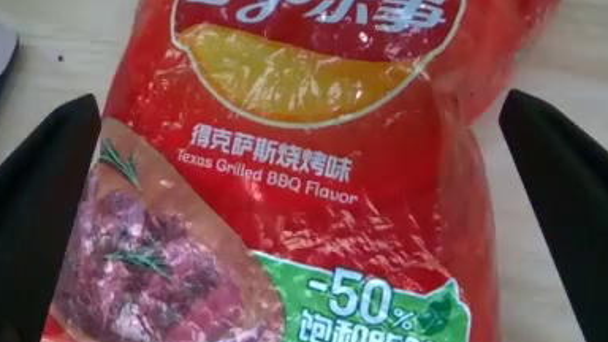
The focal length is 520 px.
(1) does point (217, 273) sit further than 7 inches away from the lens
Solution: Nope
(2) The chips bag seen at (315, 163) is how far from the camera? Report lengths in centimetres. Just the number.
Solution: 14.2
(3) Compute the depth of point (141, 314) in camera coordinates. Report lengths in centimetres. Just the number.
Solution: 15.6
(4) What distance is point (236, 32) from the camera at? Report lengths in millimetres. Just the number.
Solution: 149
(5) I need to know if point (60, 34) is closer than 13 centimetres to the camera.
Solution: Nope
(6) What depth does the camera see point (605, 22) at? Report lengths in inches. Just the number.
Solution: 8.4
